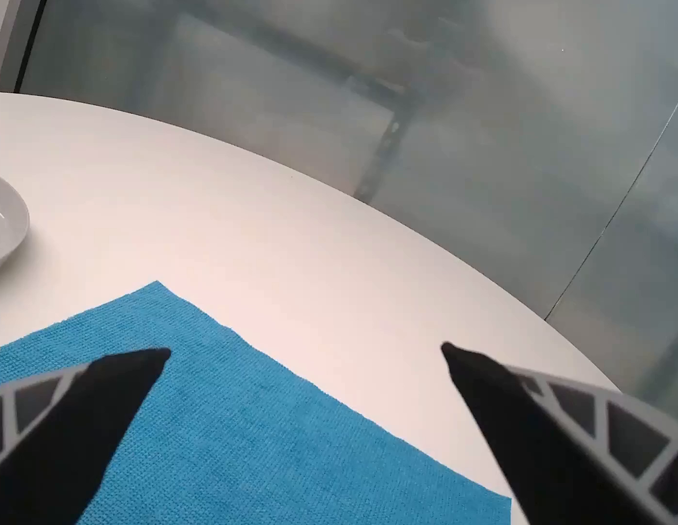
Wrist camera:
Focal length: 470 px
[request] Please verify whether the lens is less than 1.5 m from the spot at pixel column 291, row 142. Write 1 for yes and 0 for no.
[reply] 1
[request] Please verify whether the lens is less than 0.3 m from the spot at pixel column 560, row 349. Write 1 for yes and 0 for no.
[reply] 0
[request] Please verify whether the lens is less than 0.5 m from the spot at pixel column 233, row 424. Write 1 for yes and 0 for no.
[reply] 1
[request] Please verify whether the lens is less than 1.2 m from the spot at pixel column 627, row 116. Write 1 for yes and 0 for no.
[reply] 1
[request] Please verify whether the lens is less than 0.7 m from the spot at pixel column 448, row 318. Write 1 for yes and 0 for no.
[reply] 1
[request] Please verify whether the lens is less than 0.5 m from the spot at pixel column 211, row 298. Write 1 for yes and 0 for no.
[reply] 1
